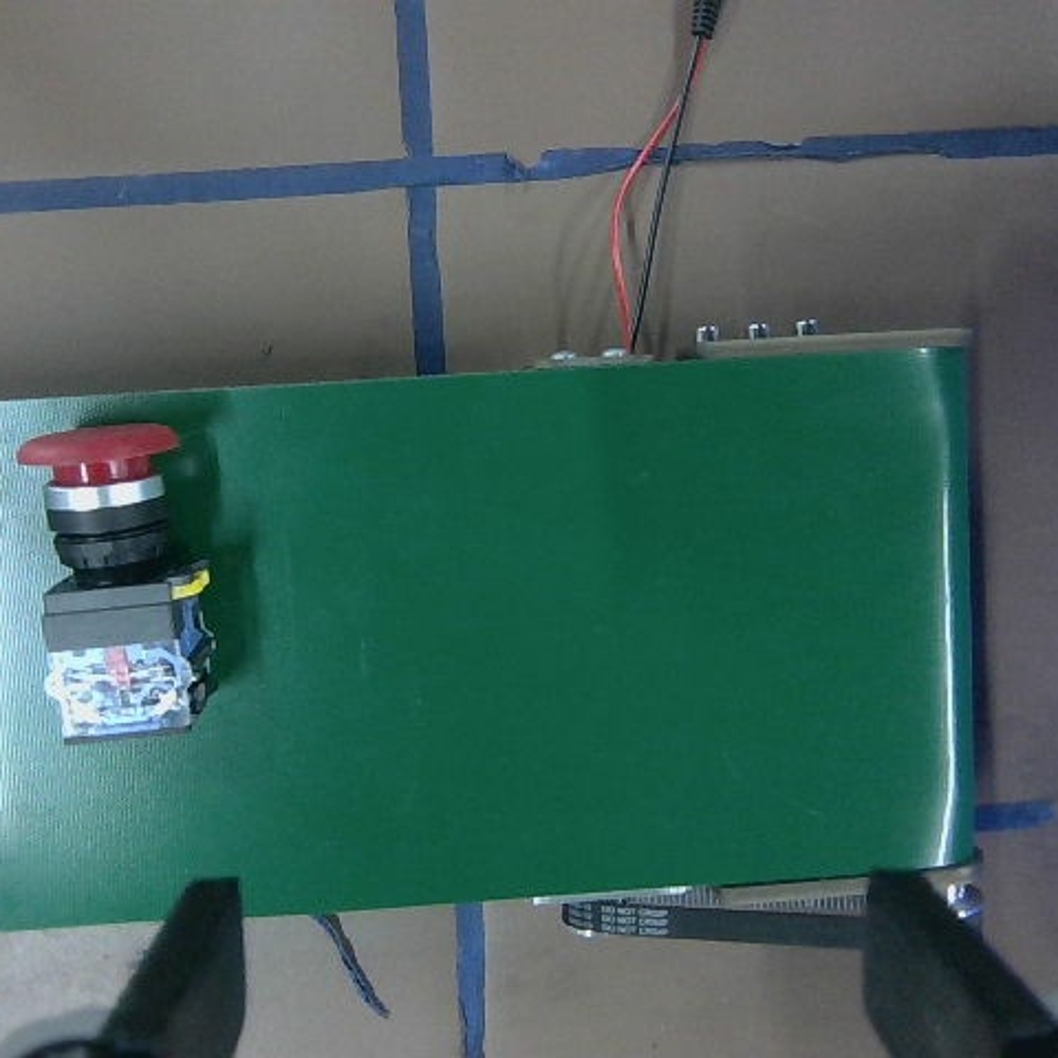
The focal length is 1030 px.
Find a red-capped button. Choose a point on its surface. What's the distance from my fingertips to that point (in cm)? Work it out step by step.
Where the fingertips would meet: pixel (547, 898), depth ≈ 16.0 cm
Red-capped button: pixel (93, 452), depth ≈ 26.6 cm
Ahead = object depth - fingertip depth = 26.6 - 16.0 = 10.6 cm
Right of the fingertips ≈ -11.0 cm
Down from the fingertips ≈ -7.7 cm
Total distance = sqrt(ahead^2 + right^2 + down^2) = sqrt(10.6^2 + (-11.0)^2 + (-7.7)^2) = 17.1 cm
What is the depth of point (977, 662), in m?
0.367
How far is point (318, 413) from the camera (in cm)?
28.3
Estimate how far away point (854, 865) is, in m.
0.297
